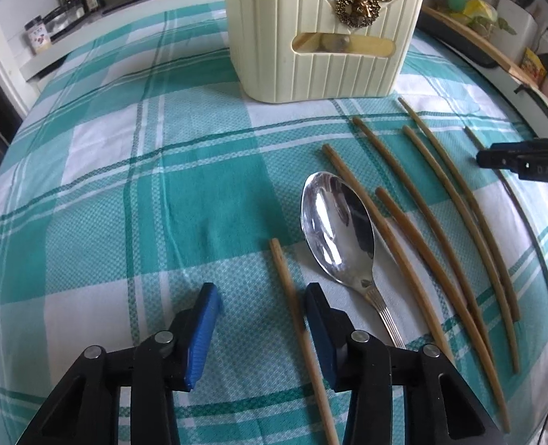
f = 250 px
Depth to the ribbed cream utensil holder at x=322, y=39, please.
Roughly 15 centimeters
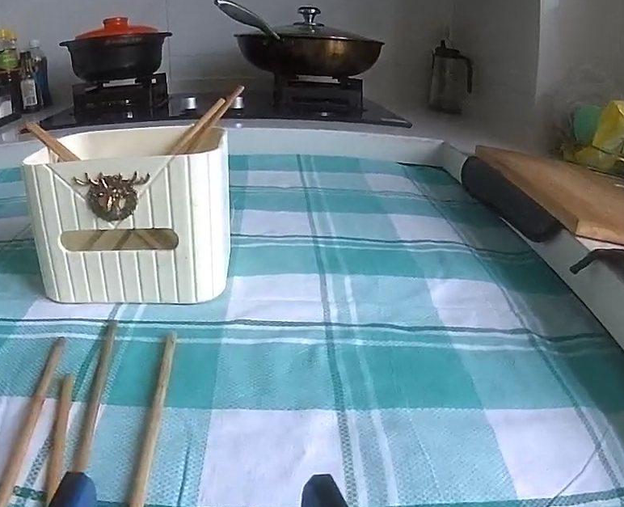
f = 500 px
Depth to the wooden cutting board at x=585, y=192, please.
Roughly 56 centimeters
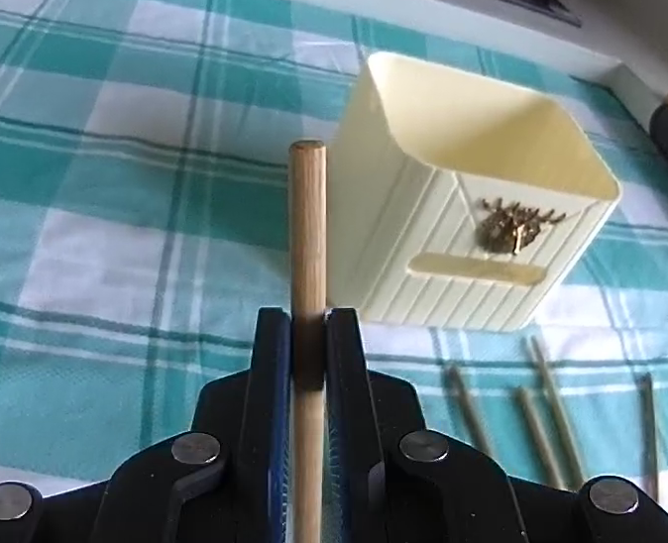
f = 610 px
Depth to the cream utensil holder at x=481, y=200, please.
Roughly 32 centimeters
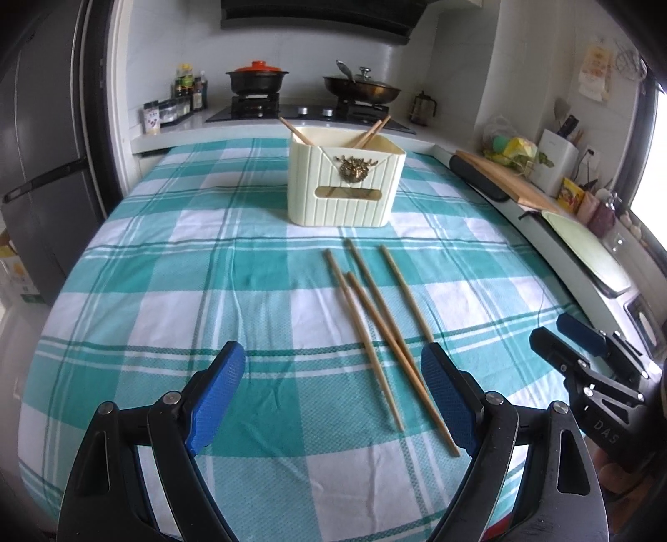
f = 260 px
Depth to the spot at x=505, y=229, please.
Roughly 49 centimeters
